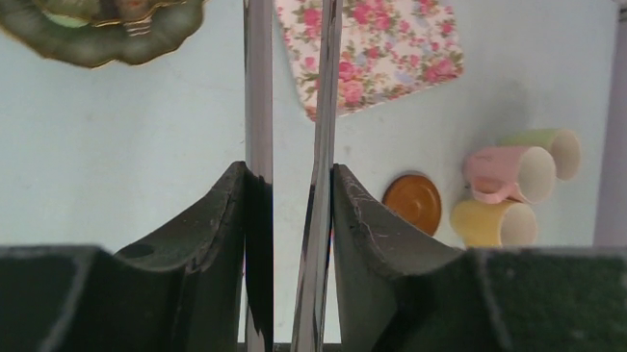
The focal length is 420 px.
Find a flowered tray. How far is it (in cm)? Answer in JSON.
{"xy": [403, 56], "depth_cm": 62.6}
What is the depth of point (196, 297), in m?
0.07
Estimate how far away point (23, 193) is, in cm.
42.3
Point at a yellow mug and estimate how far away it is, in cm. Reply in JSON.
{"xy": [499, 224], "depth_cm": 57.0}
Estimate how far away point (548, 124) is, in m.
0.77
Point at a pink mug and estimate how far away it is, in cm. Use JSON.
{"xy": [508, 171], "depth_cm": 58.3}
